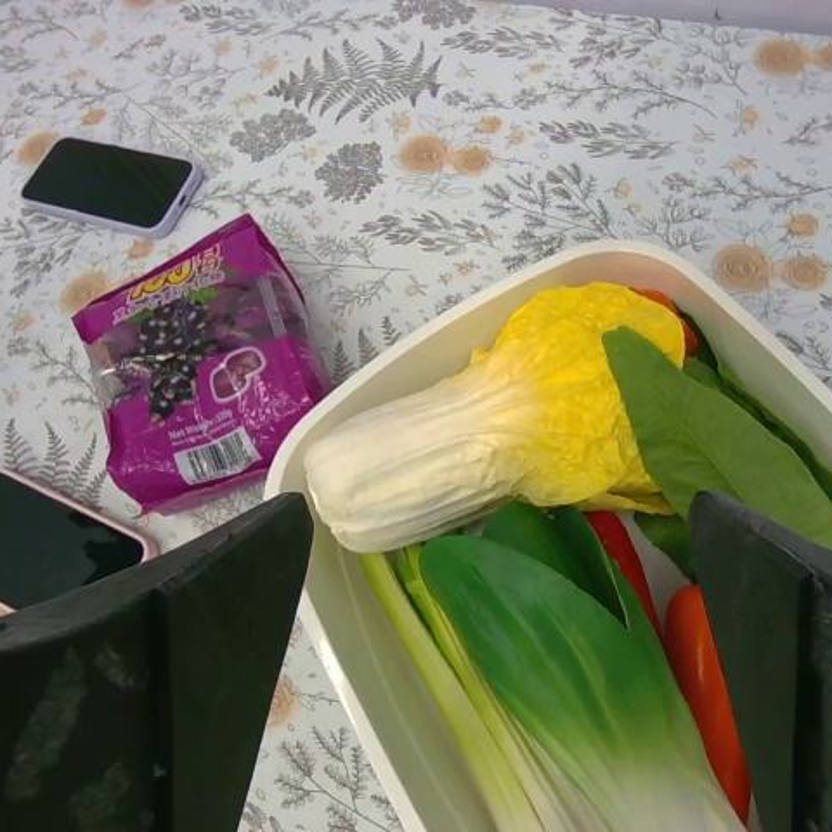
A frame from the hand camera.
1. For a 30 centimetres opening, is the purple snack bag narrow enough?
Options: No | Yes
Yes
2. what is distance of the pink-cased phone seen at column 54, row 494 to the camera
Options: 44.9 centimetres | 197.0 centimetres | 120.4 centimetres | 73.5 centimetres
44.9 centimetres
